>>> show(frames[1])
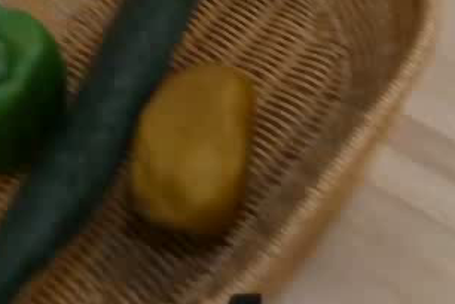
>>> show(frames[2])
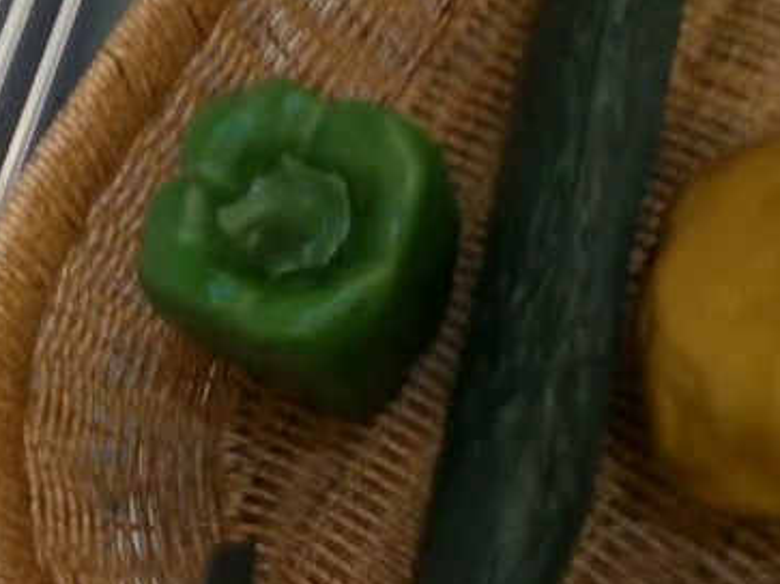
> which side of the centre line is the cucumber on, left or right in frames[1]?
left
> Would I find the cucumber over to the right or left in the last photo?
right
